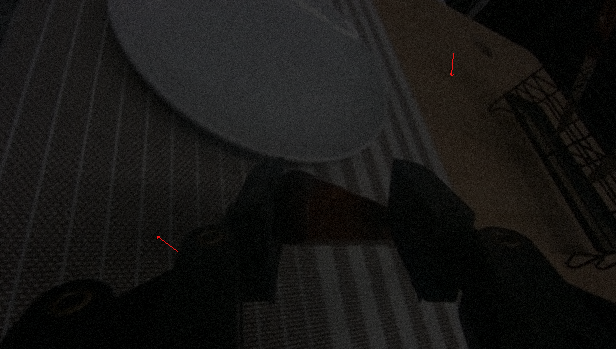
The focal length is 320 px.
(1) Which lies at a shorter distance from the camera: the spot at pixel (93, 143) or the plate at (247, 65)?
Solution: spot at pixel (93, 143)
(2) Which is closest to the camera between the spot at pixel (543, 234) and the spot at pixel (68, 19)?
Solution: spot at pixel (68, 19)
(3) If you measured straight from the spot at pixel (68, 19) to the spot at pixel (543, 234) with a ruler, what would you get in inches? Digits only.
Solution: 16.6
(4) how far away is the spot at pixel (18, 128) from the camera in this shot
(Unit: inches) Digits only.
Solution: 5.5
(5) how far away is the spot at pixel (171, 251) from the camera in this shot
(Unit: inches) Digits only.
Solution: 5.7
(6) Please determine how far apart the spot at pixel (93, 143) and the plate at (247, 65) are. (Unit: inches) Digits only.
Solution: 4.5
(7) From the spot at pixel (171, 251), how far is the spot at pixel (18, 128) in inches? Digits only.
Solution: 3.3
